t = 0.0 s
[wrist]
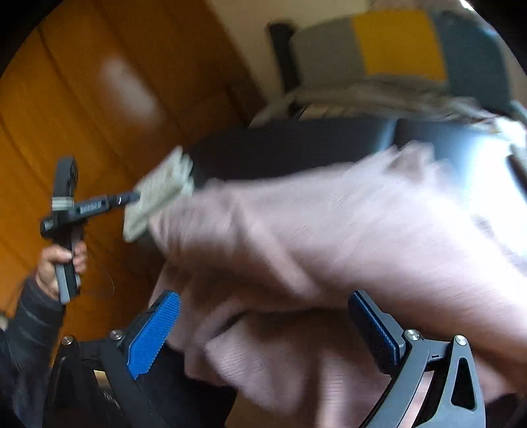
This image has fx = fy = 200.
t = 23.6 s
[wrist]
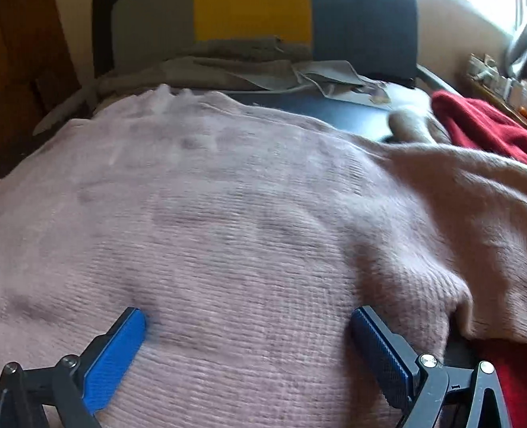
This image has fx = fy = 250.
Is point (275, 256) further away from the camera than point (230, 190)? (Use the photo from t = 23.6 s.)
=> Nope
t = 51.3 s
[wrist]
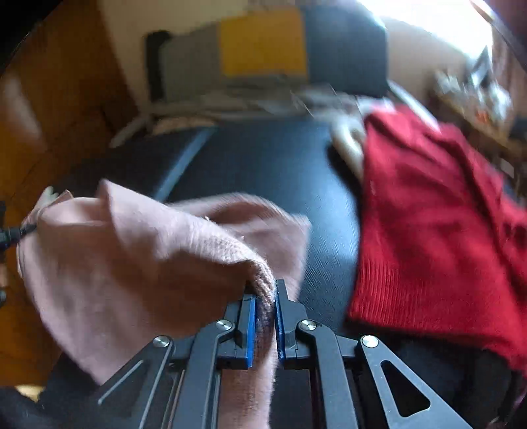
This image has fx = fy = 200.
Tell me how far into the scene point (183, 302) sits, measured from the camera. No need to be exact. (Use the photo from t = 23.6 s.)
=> About 11 centimetres
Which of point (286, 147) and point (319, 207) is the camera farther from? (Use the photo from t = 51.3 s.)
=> Point (286, 147)
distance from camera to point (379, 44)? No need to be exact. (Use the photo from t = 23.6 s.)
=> About 57 centimetres
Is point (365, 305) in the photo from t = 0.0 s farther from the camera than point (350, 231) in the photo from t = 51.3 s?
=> Nope
